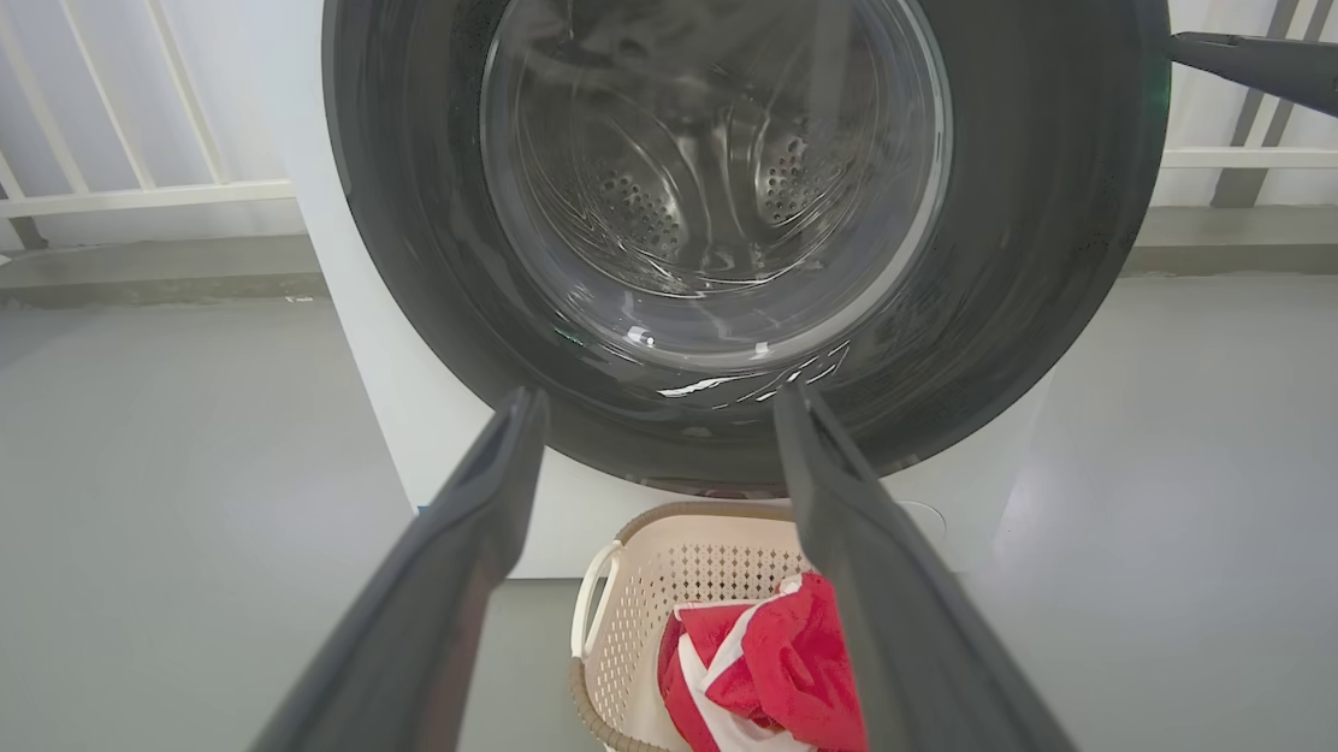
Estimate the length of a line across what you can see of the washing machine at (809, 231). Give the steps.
Actual size ~ 53.7 cm
Edges: (309, 231), (1136, 231)
Size in the image = 1136 - 309 = 827 px
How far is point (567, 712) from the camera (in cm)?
51.7
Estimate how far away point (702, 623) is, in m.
0.485
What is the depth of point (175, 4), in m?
1.051
